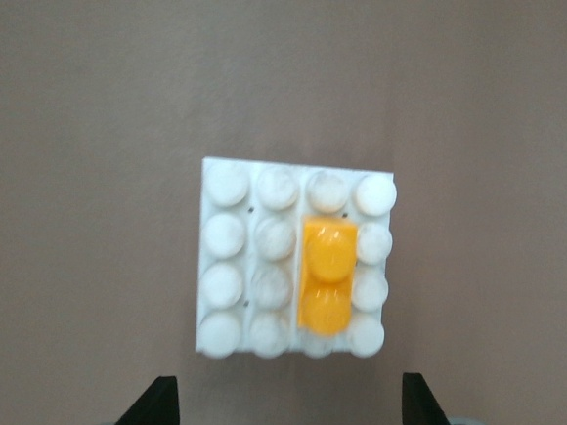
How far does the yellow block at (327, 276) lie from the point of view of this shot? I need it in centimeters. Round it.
21

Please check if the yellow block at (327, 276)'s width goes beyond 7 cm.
no

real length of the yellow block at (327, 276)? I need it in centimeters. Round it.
7

